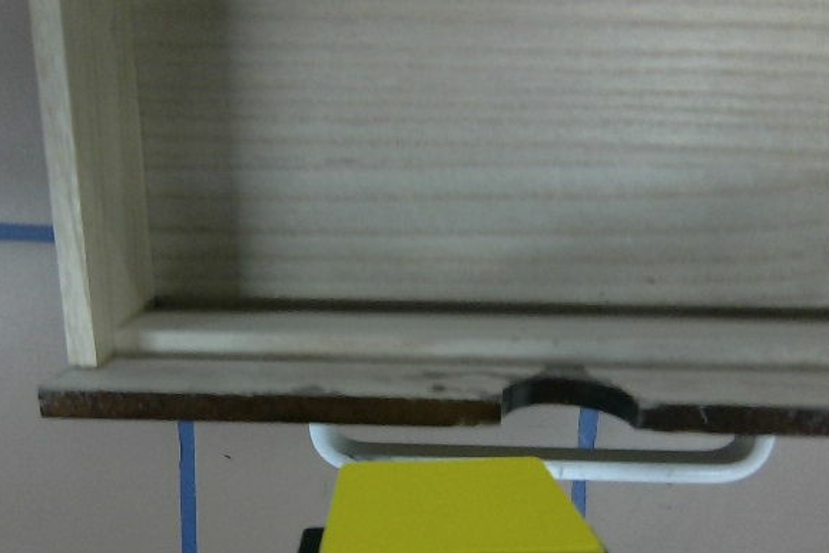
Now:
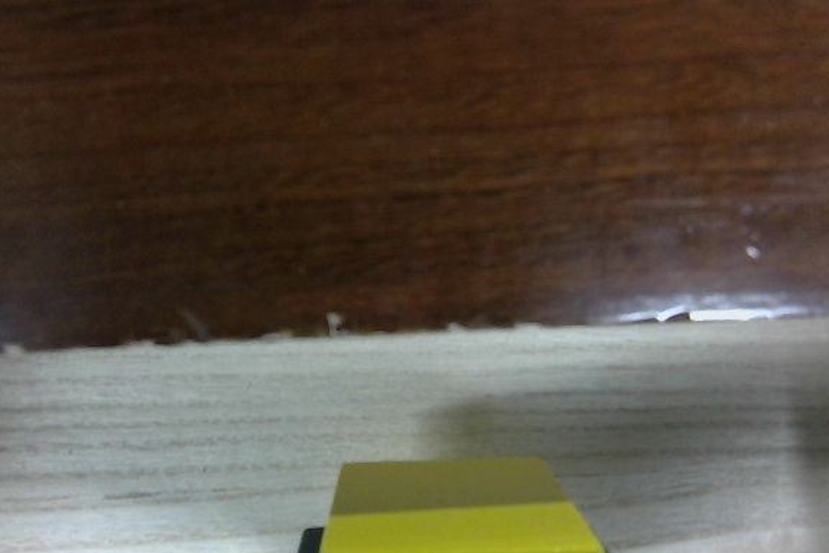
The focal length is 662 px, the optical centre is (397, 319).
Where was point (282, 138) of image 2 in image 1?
out of view
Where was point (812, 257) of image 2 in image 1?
out of view
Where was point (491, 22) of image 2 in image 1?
out of view
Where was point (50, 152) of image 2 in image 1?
out of view
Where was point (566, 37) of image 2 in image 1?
out of view
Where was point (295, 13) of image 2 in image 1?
out of view
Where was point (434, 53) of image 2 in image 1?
out of view
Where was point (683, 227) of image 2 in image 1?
out of view
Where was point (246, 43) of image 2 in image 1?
out of view
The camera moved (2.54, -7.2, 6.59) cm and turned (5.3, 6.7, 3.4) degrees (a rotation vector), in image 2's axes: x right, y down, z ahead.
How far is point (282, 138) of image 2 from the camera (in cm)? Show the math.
Same point in image 1: out of view, so can't triangulate
Depth ≈ 9.6 cm
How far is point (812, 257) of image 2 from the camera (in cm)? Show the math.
Same point in image 1: out of view, so can't triangulate
Depth ≈ 10.3 cm
